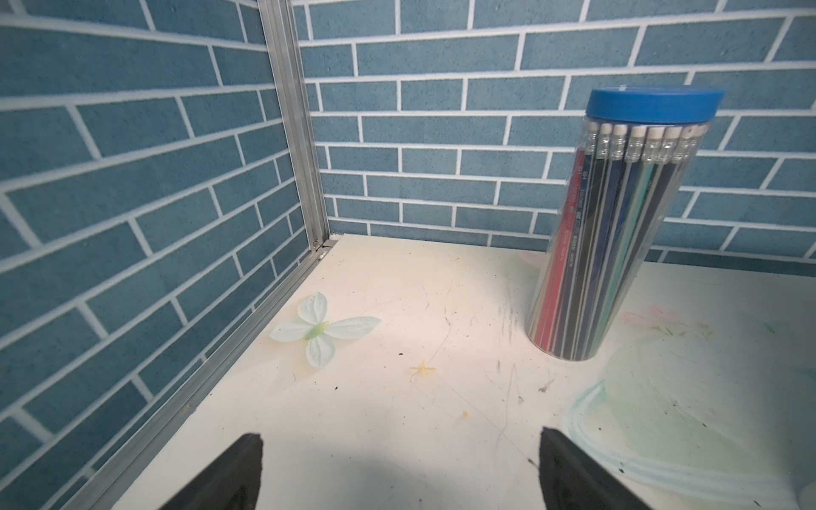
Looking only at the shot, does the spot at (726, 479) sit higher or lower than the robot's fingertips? lower
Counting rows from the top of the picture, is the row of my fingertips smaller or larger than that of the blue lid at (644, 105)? larger
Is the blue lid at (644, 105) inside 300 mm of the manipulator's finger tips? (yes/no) yes
